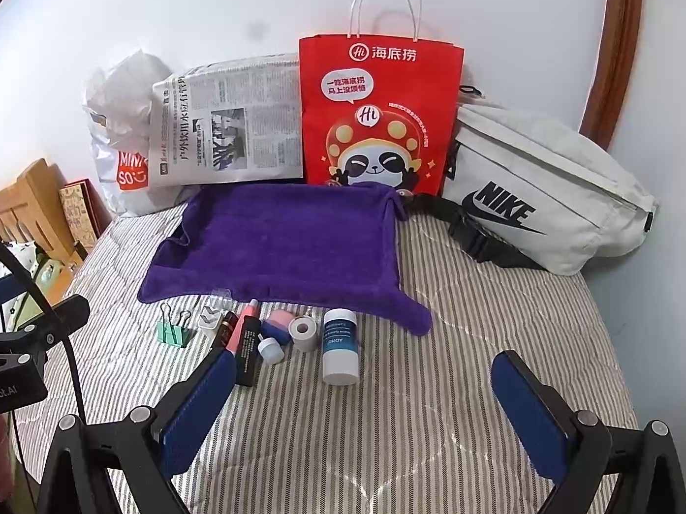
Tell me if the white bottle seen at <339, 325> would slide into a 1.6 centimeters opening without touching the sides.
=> no
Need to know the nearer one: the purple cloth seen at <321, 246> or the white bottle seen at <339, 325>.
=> the white bottle
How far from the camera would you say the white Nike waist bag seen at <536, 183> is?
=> 35.7 centimeters
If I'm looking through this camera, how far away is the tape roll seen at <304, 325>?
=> 31.2 centimeters
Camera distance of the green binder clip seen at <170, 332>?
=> 30.3 centimeters
